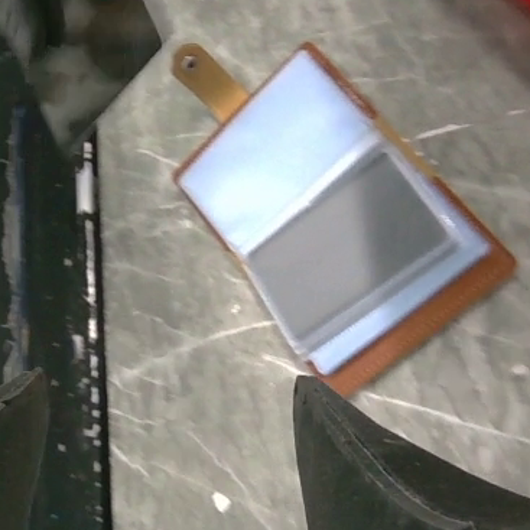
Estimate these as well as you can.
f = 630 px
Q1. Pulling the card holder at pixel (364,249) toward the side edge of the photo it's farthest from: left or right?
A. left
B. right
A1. A.

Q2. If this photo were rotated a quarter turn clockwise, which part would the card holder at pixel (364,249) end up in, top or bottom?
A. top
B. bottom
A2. B.

